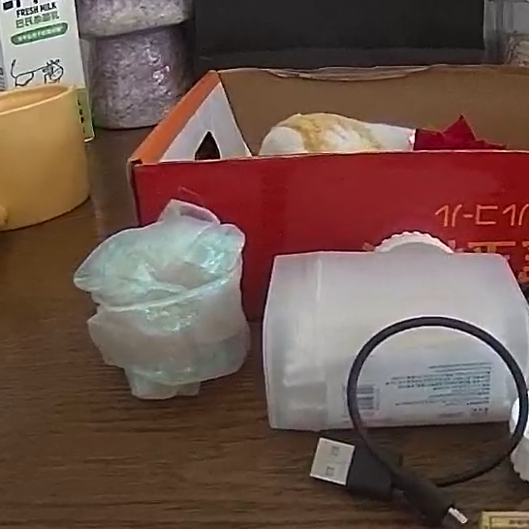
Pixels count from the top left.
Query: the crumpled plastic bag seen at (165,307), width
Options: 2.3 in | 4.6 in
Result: 2.3 in
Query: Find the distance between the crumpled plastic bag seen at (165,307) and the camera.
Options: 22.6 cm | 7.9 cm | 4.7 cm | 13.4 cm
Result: 22.6 cm
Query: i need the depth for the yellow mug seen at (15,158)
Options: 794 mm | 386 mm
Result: 386 mm
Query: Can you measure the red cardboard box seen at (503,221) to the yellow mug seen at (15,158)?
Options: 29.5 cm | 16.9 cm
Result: 29.5 cm
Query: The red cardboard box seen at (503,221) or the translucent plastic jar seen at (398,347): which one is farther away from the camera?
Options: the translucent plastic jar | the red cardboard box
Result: the red cardboard box
